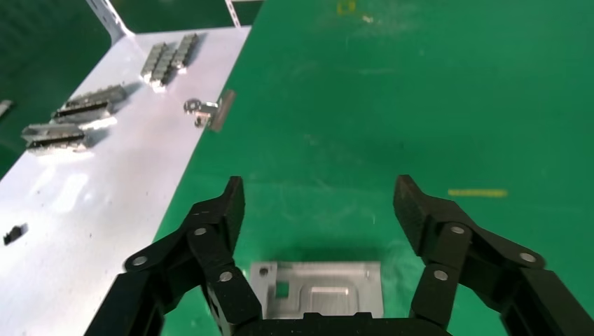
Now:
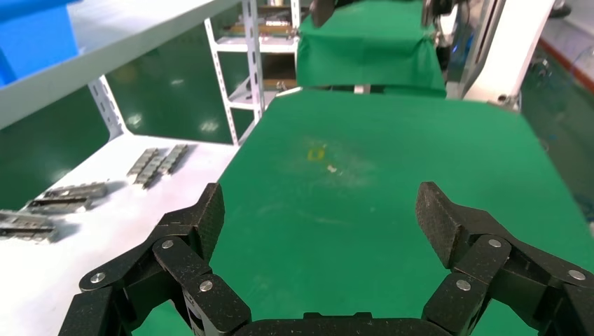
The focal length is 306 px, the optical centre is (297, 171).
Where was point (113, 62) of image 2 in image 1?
out of view
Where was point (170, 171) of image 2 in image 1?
[185, 63]
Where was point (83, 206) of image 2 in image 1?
[106, 110]
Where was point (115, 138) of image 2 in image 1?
[118, 41]
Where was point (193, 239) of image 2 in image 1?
on the gripper
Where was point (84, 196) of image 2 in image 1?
[104, 100]
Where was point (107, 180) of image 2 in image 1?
[122, 82]
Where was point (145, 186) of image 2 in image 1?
[162, 83]
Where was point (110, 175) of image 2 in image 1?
[124, 77]
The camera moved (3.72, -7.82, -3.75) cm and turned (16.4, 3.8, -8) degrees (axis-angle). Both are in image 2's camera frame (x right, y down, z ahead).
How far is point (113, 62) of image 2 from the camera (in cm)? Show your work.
Match in image 1: out of view, so can't triangulate
Depth by eye ≈ 30.8 cm
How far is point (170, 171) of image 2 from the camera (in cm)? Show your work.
Match in image 1: (185, 63)
Lens distortion: small
Without the rotation = (185, 63) rotated by (-16.4, -3.8, 8) degrees = (179, 138)
Parallax in y = 138 − 171 = -33 px
Pixels from centre = 138 − 171 = -33 px
Depth = (focal length × move down − pixels from centre × move ahead) / parallax = (306 × (-7.82) − (-33) × (-3.75)) / (-33) = (-2392.92 − 123.75) / (-33) = -2516.67 / (-33) = 76.3 cm
